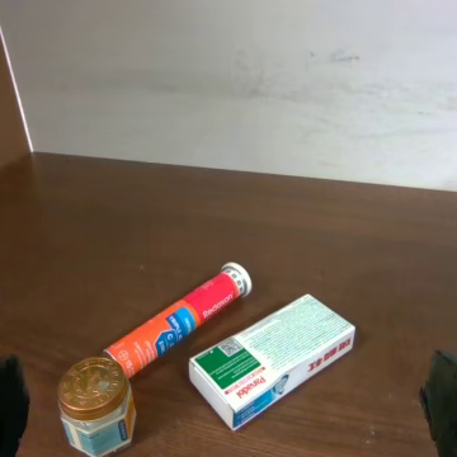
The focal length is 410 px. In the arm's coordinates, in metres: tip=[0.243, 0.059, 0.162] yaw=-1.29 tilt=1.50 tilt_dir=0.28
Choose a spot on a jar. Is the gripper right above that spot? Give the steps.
Jar: pixel (97, 408)
Spot straight below the gripper: below the picture
Gap right in the picture ≈ -0.073 m
Gap up in the picture ≈ 0.082 m
Picture right, in the arm's axes = (cos(yaw), sin(yaw)) = (cos(-1.29), sin(-1.29)) = (0.277, -0.961)
Picture up, in the arm's axes = (-sin(yaw), cos(yaw)) = (0.961, 0.277)
Move = gap right · picture right + gap up · picture up = -0.073 · (0.277, -0.961) + 0.082 · (0.961, 0.277) = (0.059, 0.093) m
Target = tip + move = (0.243, 0.059) + (0.059, 0.093) = (0.302, 0.152) m
Distance to move = √(0.059² + 0.093²) = 0.110 m
Lined up (within 0.02 m)? 0.110 ≥ 0.02, so no
